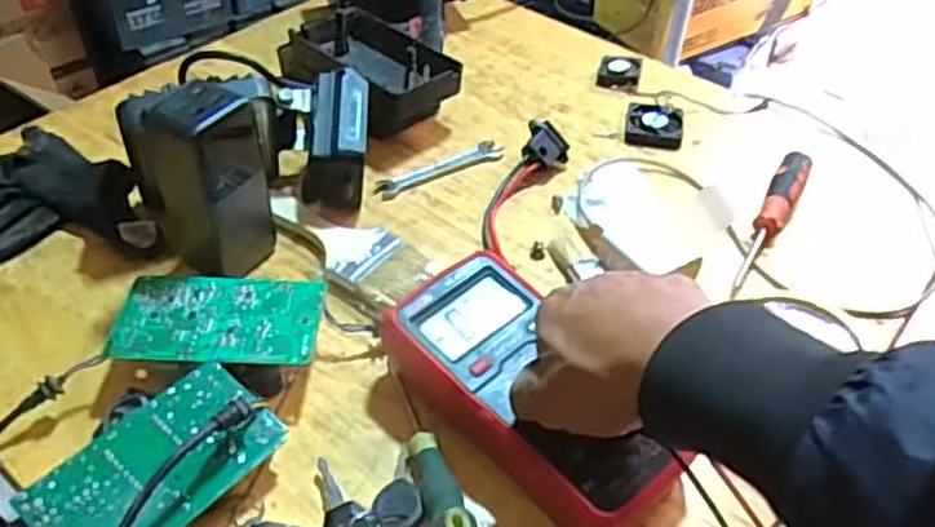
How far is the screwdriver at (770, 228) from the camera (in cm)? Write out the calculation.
Edges: (799, 151), (734, 298)
Real span parallel to the image plane ≈ 12.3 cm
Apparent span = √((799 - 734)² + (298 - 151)²) = 161 px
Focal length ≈ 810 px
Distance from the camera = focal length · real span / apparent span = 810 · 12.3 / 161 = 61.9 cm
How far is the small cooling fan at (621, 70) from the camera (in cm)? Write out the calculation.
Edges: (597, 72), (641, 72)
Real span parallel to the image plane ≈ 4.3 cm
Apparent span = 641 - 597 = 44 px
Distance from the camera = focal length · real span / apparent span = 810 · 4.3 / 44 = 79.2 cm
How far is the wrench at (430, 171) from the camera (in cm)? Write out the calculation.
Edges: (374, 193), (502, 146)
Real span parallel to the image plane ≈ 11.4 cm
Apparent span = √((502 - 374)² + (193 - 146)²) = 136 px
Distance from the camera = focal length · real span / apparent span = 810 · 11.4 / 136 = 67.9 cm
